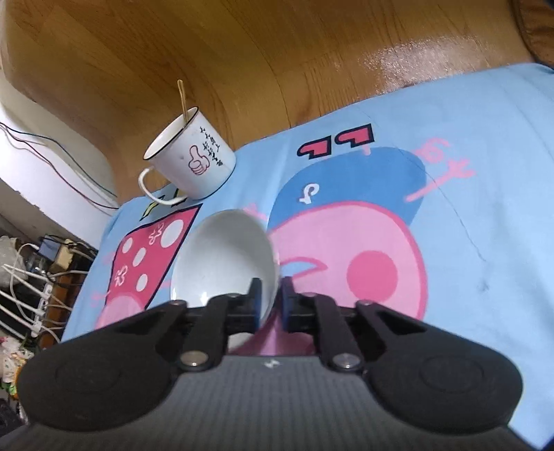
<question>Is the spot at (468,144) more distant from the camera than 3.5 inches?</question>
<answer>Yes.</answer>
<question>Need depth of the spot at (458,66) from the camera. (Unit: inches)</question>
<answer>It's about 7.9 inches away.</answer>
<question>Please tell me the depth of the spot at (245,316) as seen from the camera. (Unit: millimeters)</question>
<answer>The camera is 90 millimeters from the spot at (245,316).</answer>
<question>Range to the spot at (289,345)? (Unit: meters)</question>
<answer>Around 0.142 meters.</answer>
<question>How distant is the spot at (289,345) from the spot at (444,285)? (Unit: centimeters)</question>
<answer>Straight line: 9.5 centimeters.</answer>
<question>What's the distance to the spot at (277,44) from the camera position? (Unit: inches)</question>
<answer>It's about 10.5 inches away.</answer>
